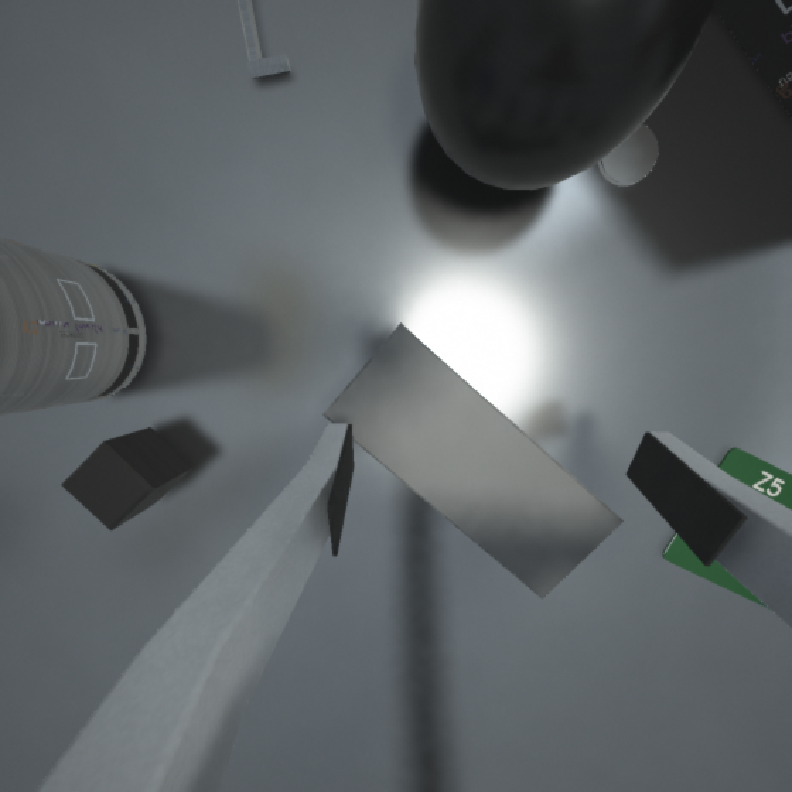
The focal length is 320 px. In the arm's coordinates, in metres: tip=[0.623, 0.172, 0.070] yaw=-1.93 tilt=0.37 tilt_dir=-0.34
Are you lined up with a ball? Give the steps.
Ball: at (546, 79)
Spot straight below the gripper: (488, 444)
Offset right in the image: about -0.002 m
Offset up in the image: about 0.085 m
Image right, in the arm's axes = (cos(yaw), sin(yaw)) = (cos(-1.93), sin(-1.93)) = (-0.352, -0.936)
Image up, in the arm's axes = (-sin(yaw), cos(yaw)) = (0.936, -0.352)
Move = offset right * image right + offset up * image up = -0.002 * (-0.352, -0.936) + 0.085 * (0.936, -0.352) = (0.080, -0.028) m
New position = tip + move = (0.623, 0.172) + (0.080, -0.028) = (0.703, 0.144) m
Length of the move = sqrt(0.080^2 + (-0.028)^2) = 0.085 m
Lined up (within 0.02 m)? 0.085 >= 0.02, so no
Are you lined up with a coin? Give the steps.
Coin: at (631, 159)
Spot straight below the gripper: (488, 444)
Offset right in the image: about 0.050 m
Offset up in the image: about 0.099 m
Image right, in the arm's axes = (cos(yaw), sin(yaw)) = (cos(-1.93), sin(-1.93)) = (-0.352, -0.936)
Image up, in the arm's axes = (-sin(yaw), cos(yaw)) = (0.936, -0.352)
Move = offset right * image right + offset up * image up = 0.050 * (-0.352, -0.936) + 0.099 * (0.936, -0.352) = (0.075, -0.082) m
New position = tip + move = (0.623, 0.172) + (0.075, -0.082) = (0.698, 0.090) m
Length of the move = sqrt(0.075^2 + (-0.082)^2) = 0.111 m
Lined up (within 0.02 m)? 0.111 >= 0.02, so no
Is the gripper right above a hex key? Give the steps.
Hex key: at (253, 47)
Spot straight below the gripper: (488, 444)
Offset right in the image: about -0.082 m
Offset up in the image: about 0.130 m
Image right, in the arm's axes = (cos(yaw), sin(yaw)) = (cos(-1.93), sin(-1.93)) = (-0.352, -0.936)
Image up, in the arm's axes = (-sin(yaw), cos(yaw)) = (0.936, -0.352)
Move = offset right * image right + offset up * image up = -0.082 * (-0.352, -0.936) + 0.130 * (0.936, -0.352) = (0.151, 0.031) m
New position = tip + move = (0.623, 0.172) + (0.151, 0.031) = (0.774, 0.203) m
Length of the move = sqrt(0.151^2 + 0.031^2) = 0.154 m
Lined up (within 0.02 m)? 0.154 >= 0.02, so no
